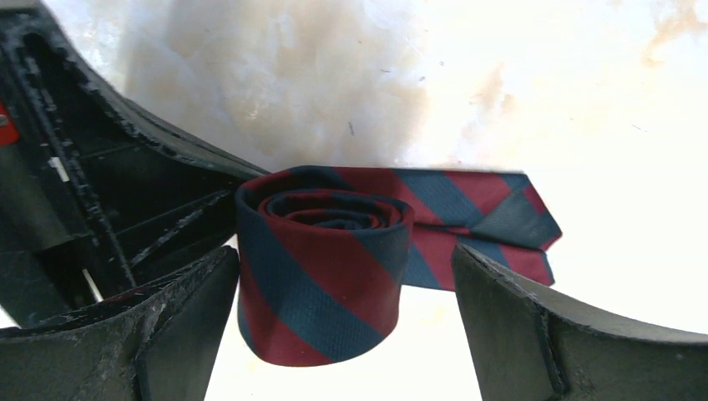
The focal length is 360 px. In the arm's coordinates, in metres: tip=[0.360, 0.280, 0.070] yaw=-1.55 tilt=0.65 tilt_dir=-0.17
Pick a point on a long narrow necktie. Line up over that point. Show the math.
Long narrow necktie: pixel (350, 231)
Where the gripper would land: (344, 252)
Gap right in the picture: about -0.001 m
Gap up in the picture: about 0.016 m
Picture right, in the arm's axes = (cos(yaw), sin(yaw)) = (cos(-1.55), sin(-1.55)) = (0.021, -1.000)
Picture up, in the arm's axes = (-sin(yaw), cos(yaw)) = (1.000, 0.021)
Move = gap right * picture right + gap up * picture up = -0.001 * (0.021, -1.000) + 0.016 * (1.000, 0.021) = (0.016, 0.001) m
Goal = tip + move = (0.360, 0.280) + (0.016, 0.001) = (0.376, 0.281) m
Distance to move = sqrt(0.016^2 + 0.001^2) = 0.016 m
Already lined up (within 0.02 m)? 0.016 < 0.02, so yes
